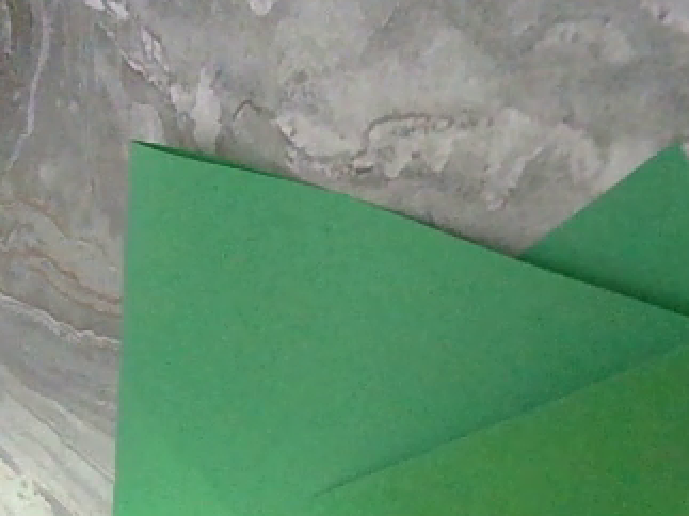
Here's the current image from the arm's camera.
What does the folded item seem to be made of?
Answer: It seems to be made of paper or thin card.
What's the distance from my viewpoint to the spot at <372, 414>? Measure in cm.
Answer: 8.6 cm
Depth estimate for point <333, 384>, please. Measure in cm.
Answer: 9.0 cm
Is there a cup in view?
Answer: No, there is no cup in view.
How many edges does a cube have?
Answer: Twelve edges.
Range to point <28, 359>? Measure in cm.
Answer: 15.3 cm
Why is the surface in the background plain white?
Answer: It isn't plain white; it is a mottled grey with a stone-like pattern.
